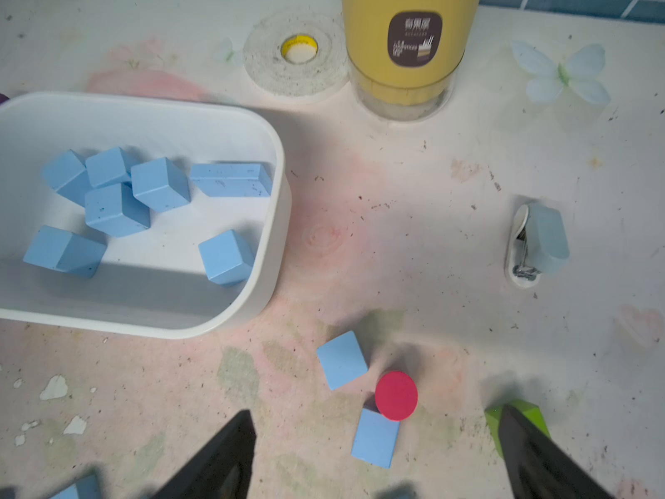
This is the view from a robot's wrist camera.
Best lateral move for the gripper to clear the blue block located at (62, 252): right.
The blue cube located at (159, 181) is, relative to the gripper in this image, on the left.
